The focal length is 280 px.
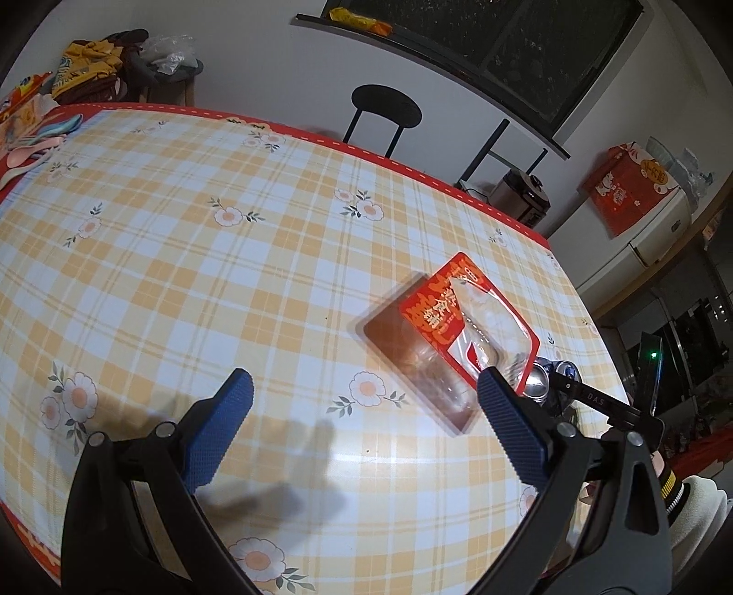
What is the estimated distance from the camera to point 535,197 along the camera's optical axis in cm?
105.8

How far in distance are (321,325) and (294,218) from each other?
0.430 feet

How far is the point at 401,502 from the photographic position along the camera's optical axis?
0.173m

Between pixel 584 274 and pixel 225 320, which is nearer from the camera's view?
pixel 225 320

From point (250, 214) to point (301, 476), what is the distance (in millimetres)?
251

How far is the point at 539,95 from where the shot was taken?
1057mm

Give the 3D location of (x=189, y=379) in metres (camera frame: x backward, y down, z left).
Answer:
(-0.167, 0.062, 0.127)

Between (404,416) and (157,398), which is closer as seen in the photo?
(157,398)

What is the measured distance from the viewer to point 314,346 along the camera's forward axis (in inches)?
8.80

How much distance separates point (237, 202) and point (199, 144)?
0.150m

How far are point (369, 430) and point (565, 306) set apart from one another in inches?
17.99

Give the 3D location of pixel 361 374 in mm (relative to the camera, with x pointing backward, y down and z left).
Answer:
(-226, 66, 5)

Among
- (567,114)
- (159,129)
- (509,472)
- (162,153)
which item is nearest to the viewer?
(509,472)

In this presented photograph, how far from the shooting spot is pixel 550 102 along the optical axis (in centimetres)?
108.0

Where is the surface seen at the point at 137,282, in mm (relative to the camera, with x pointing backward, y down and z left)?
(-183, -10, 197)

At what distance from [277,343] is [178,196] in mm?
205

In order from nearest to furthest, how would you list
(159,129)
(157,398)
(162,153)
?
(157,398) < (162,153) < (159,129)

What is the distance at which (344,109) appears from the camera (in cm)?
102.7

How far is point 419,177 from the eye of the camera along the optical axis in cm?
47.6

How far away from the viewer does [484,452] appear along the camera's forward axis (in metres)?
0.222

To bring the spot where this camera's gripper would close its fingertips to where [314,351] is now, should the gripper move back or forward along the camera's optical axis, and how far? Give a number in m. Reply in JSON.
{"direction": "forward", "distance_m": 0.090}

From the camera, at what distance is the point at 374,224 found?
34.3cm

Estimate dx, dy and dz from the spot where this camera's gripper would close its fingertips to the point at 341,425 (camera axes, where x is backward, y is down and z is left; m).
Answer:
(-0.064, 0.064, 0.018)

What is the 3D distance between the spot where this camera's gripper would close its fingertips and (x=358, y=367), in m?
0.101

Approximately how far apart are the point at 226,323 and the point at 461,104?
1.325m

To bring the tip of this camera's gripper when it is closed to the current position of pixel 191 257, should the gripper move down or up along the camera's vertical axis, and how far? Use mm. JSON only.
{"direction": "up", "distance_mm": 67}
